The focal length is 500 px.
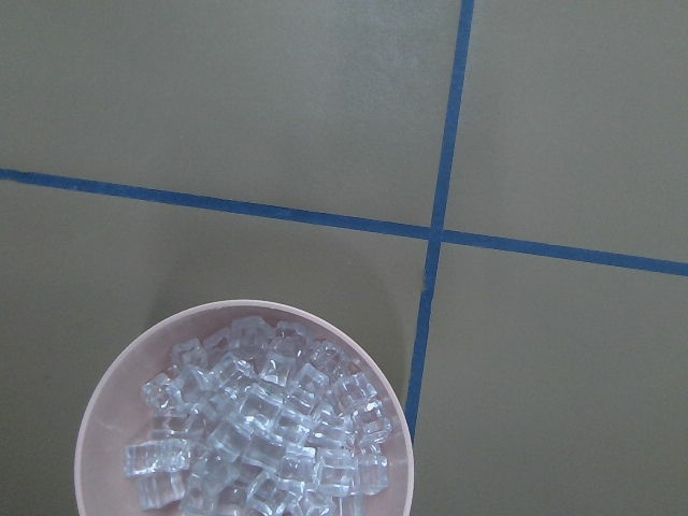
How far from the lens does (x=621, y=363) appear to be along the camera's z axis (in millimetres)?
388

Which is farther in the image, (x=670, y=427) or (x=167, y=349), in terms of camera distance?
(x=670, y=427)

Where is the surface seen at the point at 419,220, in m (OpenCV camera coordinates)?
(0.059, -0.028, 0.395)

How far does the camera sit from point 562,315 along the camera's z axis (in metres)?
0.390

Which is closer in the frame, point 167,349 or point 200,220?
point 167,349

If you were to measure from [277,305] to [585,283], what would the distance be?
248 millimetres

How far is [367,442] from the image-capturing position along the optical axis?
0.333 m

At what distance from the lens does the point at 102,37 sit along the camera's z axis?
40.5cm

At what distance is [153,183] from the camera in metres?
0.399

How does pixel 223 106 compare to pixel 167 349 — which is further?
pixel 223 106

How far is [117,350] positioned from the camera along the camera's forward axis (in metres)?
0.395

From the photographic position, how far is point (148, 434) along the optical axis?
344 mm

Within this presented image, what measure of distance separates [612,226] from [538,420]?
6.45 inches

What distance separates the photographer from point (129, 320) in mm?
396

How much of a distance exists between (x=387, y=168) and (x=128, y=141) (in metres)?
0.210

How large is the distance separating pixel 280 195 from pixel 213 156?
0.204ft

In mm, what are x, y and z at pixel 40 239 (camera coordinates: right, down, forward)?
(-246, -14, 400)

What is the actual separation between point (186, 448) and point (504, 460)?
0.784 ft

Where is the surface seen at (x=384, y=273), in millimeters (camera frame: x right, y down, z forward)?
(31, 14, 394)

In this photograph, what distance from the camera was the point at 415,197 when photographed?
39.5cm

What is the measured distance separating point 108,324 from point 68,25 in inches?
9.71
